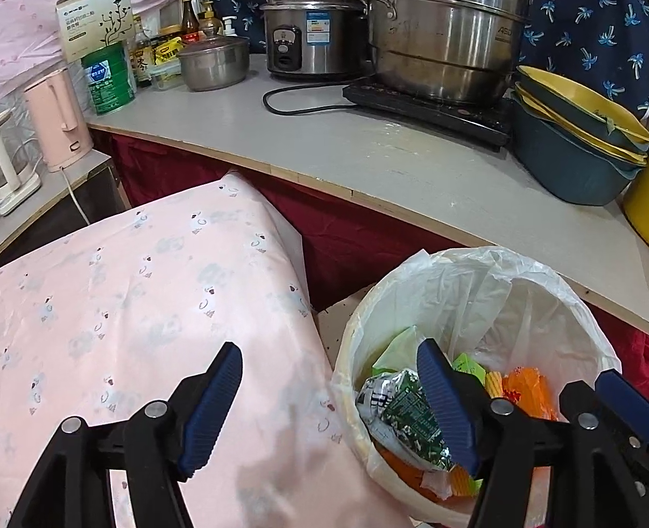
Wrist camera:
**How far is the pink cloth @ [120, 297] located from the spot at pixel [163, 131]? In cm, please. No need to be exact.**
Approx. 36 cm

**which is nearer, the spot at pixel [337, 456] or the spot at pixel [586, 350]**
The spot at pixel [337, 456]

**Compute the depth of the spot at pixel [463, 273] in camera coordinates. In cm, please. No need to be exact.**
Approx. 30 cm

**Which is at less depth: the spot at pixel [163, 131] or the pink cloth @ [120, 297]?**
The pink cloth @ [120, 297]

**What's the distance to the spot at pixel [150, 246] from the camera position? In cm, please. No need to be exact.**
Approx. 33 cm

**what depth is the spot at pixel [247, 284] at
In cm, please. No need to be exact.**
Approx. 29 cm

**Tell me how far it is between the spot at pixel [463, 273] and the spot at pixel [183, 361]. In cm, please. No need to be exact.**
Approx. 27 cm

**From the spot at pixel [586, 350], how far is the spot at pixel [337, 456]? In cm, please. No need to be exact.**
Approx. 25 cm

